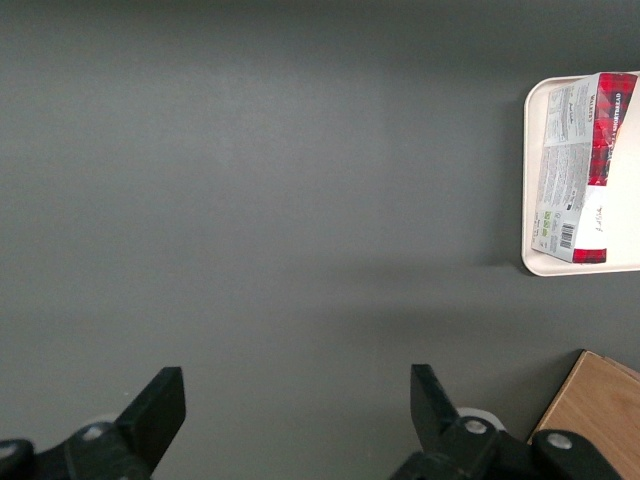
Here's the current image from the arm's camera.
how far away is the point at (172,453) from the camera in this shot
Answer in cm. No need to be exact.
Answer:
61 centimeters
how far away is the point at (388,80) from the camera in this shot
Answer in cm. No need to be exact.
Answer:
51 centimeters
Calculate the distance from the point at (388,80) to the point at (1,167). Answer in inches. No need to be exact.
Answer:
21 inches
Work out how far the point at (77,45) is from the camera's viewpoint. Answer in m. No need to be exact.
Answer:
0.50 meters
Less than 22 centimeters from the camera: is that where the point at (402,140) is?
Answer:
nope
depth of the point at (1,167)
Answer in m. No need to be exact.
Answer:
0.53 meters
